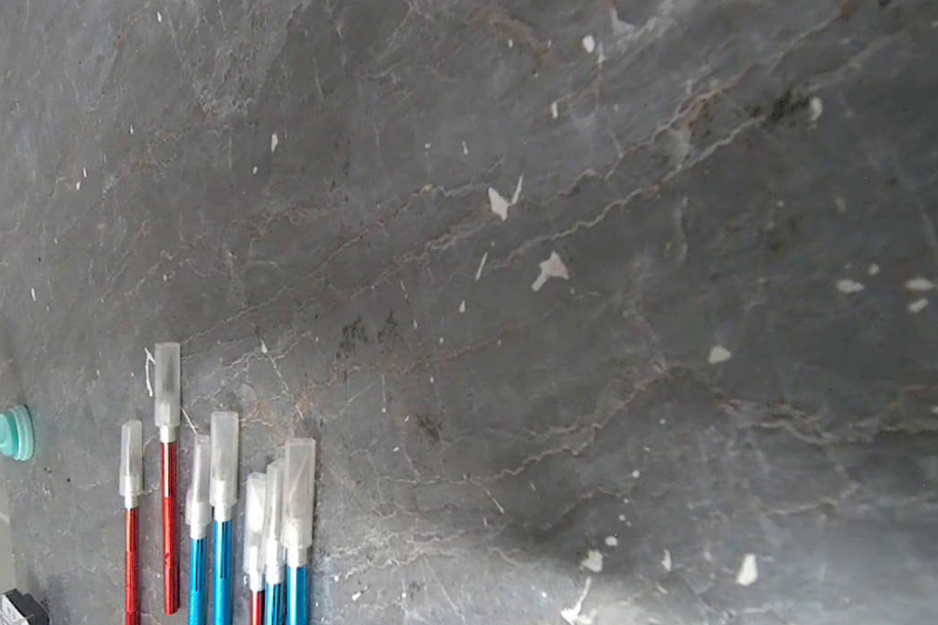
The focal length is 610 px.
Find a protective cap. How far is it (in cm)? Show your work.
Pixel: (165, 358)
Edge pixels: (166, 342), (166, 442)
Apparent size = 442 - 342 = 100 px
Real size ≈ 4.8 cm
Depth = focal length · real size / apparent size = 610 · 4.8 / 100 = 29.3 cm
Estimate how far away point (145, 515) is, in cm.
35.5
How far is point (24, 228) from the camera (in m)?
0.46
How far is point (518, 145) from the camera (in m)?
0.17
